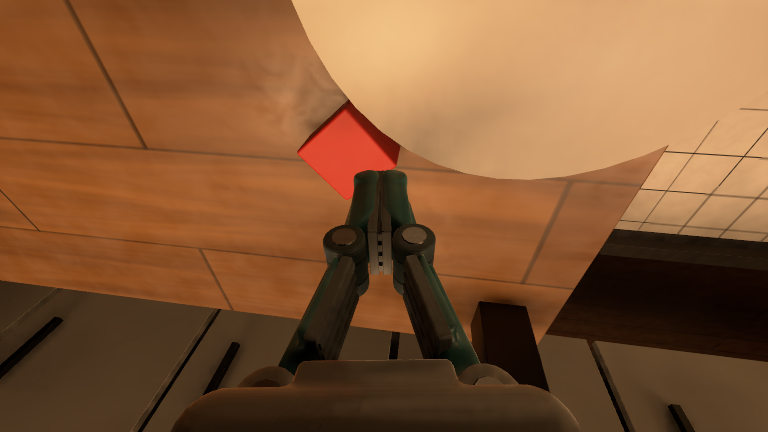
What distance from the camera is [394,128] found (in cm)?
10.2

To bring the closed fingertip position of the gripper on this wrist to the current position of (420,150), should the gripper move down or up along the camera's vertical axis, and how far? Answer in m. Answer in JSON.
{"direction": "up", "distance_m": 0.020}

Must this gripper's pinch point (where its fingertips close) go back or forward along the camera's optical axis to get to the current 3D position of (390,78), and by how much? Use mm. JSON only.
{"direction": "back", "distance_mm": 46}

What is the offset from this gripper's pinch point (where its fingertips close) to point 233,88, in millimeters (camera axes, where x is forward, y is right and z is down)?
(74, -106, -87)

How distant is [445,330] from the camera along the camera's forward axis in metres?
0.075

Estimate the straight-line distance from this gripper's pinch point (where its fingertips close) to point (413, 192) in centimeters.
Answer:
11.2

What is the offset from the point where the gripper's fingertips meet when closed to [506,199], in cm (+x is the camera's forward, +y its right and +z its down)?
(10.0, 10.0, -0.9)

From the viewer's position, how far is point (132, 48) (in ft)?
0.663

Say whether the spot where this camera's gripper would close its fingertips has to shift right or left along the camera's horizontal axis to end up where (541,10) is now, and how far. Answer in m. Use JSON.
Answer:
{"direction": "right", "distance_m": 0.039}

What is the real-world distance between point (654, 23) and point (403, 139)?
0.070 m

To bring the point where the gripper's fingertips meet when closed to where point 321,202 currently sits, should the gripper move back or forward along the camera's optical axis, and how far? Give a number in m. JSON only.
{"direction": "forward", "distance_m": 0.128}

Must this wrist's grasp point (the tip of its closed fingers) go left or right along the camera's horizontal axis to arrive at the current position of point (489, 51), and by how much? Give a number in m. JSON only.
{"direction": "right", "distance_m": 0.030}

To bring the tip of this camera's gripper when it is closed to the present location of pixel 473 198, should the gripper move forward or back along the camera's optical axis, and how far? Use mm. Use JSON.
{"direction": "forward", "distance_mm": 104}

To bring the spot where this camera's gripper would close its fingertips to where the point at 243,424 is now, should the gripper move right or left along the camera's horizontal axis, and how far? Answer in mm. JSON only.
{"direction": "left", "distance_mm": 21}

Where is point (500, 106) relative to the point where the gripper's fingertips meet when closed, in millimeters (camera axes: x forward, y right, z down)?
(-47, 37, -29)

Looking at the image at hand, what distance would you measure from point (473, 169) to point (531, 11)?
49mm

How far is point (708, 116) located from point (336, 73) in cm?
11.3

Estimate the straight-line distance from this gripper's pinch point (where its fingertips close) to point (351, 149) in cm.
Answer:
7.3

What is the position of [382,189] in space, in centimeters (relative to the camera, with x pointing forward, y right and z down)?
(12.6, -0.1, -1.1)

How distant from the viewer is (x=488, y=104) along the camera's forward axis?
9.0 cm
